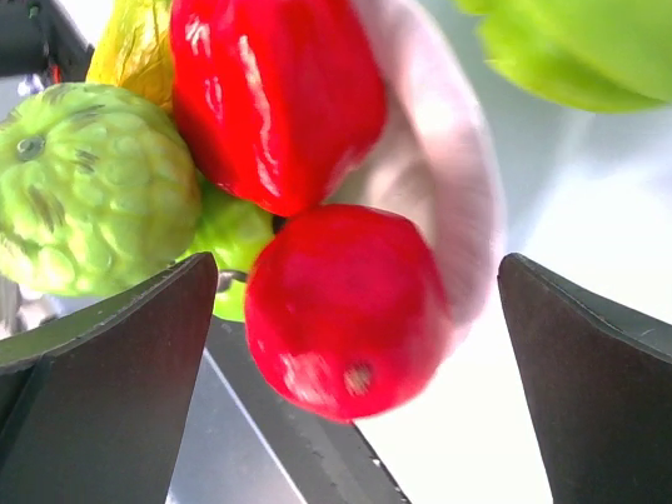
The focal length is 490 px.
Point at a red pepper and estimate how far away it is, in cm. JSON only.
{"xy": [278, 104], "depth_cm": 14.7}
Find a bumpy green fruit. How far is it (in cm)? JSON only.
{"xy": [81, 194], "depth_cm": 14.6}
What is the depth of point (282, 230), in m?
0.170
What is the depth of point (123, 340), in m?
0.092
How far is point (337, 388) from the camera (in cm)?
14.5
